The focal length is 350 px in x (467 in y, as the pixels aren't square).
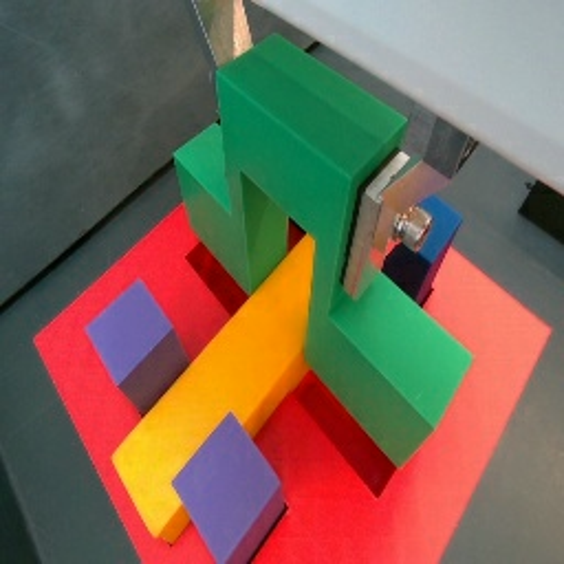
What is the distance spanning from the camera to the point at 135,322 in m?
0.158

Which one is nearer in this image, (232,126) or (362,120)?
(362,120)

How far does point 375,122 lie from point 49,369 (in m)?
0.212

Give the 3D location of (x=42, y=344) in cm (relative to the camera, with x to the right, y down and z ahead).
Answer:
(-14.7, 2.9, 21.6)

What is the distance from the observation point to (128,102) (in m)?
0.325

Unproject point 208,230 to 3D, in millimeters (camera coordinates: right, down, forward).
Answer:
(-40, -24, 207)

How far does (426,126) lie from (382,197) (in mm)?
19

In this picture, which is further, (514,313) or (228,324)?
(514,313)

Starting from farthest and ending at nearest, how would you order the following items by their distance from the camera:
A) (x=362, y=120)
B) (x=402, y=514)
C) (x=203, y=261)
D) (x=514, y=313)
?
(x=203, y=261) → (x=514, y=313) → (x=402, y=514) → (x=362, y=120)

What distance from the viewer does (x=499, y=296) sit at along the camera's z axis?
217 millimetres

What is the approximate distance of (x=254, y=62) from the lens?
0.130m

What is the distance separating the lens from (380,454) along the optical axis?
197 millimetres

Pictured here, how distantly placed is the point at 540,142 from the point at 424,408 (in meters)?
0.091

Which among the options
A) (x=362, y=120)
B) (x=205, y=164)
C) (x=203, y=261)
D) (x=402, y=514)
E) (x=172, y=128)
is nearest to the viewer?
(x=362, y=120)

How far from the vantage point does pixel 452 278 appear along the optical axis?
0.224 m

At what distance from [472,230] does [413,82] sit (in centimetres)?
28.1

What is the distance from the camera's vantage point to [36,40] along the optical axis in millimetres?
286

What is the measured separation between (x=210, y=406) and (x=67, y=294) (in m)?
0.200

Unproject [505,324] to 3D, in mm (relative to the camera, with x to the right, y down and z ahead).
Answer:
(141, 19, 209)

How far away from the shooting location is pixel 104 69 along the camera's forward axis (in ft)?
1.026

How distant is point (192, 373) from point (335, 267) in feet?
0.292

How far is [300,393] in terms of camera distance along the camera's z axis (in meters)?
0.204

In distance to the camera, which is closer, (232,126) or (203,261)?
(232,126)
